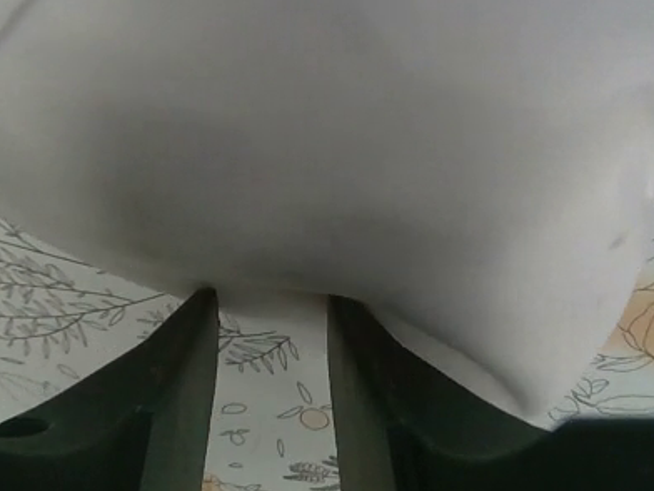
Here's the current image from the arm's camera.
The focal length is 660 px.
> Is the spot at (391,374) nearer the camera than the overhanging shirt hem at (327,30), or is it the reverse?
spot at (391,374)
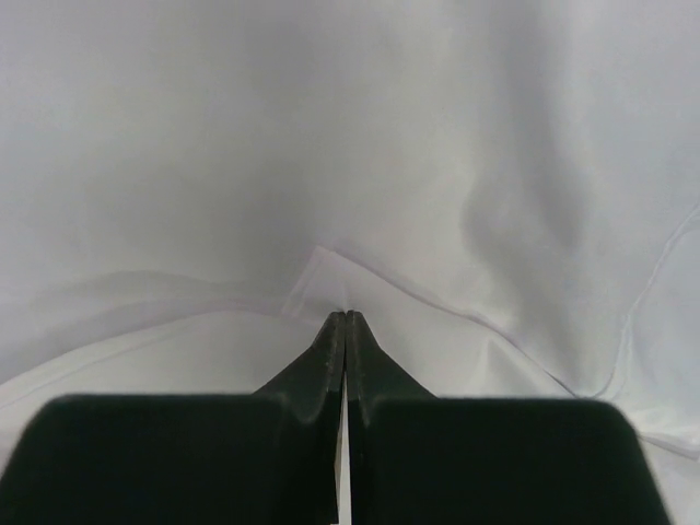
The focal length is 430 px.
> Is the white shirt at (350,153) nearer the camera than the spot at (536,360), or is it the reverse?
white shirt at (350,153)
